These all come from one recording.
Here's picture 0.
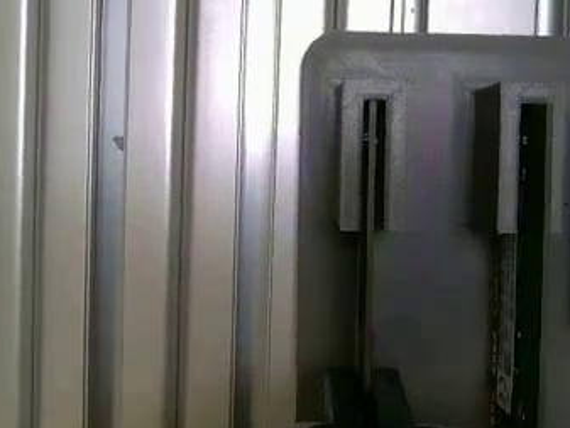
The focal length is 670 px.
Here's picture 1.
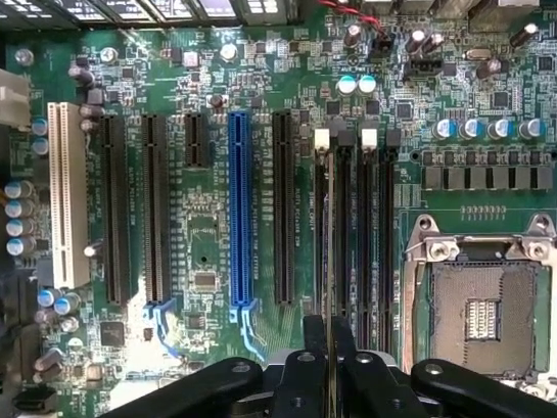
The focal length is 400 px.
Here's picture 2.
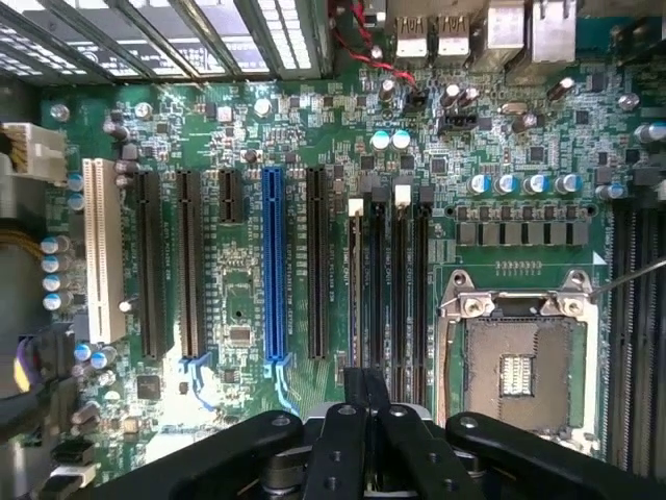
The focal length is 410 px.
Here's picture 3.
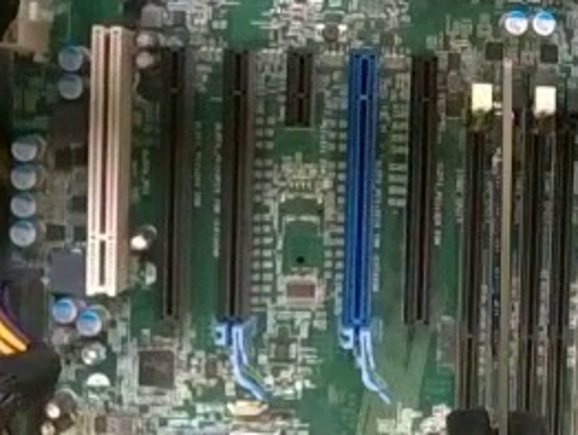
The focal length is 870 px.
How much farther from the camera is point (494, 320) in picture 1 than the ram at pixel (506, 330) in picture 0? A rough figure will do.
1 in

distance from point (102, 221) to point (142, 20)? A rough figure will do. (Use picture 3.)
3 in

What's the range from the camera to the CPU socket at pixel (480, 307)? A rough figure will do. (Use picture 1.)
7 in

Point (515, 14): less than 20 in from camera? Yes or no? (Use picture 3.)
yes

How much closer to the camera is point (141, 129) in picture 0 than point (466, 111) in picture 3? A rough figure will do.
4 in

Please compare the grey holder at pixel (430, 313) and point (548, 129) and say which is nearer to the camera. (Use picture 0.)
point (548, 129)

